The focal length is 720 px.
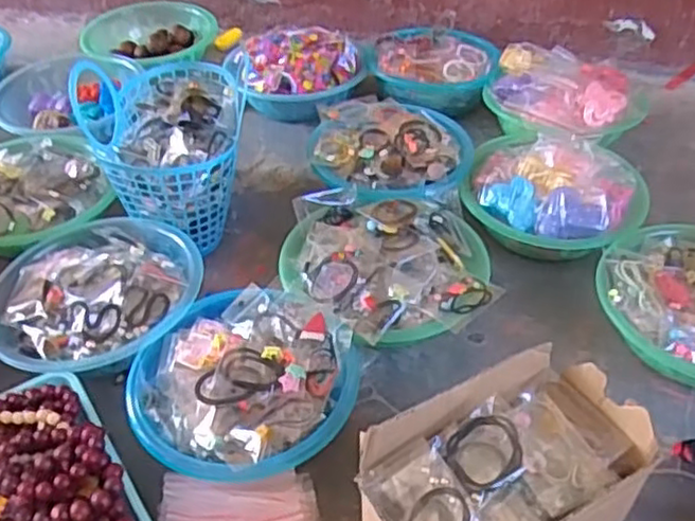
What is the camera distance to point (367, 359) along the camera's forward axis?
82.6 centimetres

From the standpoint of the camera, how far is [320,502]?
2.291 ft

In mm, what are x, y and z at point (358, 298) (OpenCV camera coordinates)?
(12, 41, 793)

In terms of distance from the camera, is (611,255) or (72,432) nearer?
(72,432)

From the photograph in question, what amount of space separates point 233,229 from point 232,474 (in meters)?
0.44

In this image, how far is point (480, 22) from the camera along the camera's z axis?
51.49 inches

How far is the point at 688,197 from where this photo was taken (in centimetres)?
104.8

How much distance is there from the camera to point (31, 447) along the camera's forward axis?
64.9cm

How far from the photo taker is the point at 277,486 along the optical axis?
650mm

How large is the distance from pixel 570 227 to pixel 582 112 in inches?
9.45

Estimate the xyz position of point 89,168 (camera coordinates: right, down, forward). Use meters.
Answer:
(-0.346, -0.123, 0.969)

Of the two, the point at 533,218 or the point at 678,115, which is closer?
the point at 533,218

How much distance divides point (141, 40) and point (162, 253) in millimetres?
628

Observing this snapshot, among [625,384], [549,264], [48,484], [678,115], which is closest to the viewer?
[48,484]

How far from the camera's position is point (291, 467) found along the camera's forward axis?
65.2 centimetres

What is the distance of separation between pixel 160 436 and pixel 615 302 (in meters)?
0.50

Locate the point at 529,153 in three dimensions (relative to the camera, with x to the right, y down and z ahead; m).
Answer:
(0.240, -0.142, 0.953)

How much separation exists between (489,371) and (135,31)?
1053 millimetres

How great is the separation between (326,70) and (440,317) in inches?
20.91

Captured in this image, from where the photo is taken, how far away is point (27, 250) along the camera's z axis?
87.2 cm

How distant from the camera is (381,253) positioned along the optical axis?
0.82 meters

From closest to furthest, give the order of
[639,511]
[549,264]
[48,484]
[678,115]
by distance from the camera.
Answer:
1. [48,484]
2. [639,511]
3. [549,264]
4. [678,115]

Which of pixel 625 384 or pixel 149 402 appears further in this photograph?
pixel 625 384
